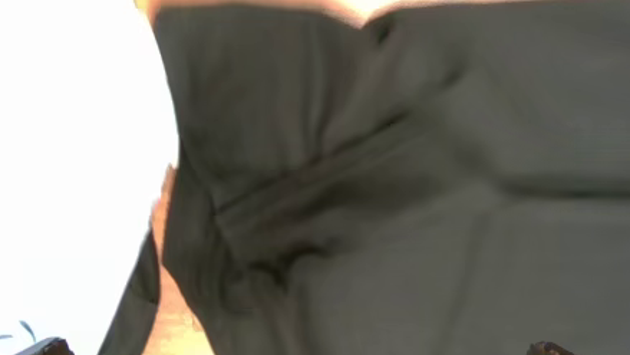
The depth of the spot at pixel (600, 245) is 328 millimeters.
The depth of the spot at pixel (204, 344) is 354 millimeters.
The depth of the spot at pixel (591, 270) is 332 millimeters.
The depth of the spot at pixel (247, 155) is 323 millimeters.
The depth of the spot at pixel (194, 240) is 336 millimeters.
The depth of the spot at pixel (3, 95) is 301 millimeters.
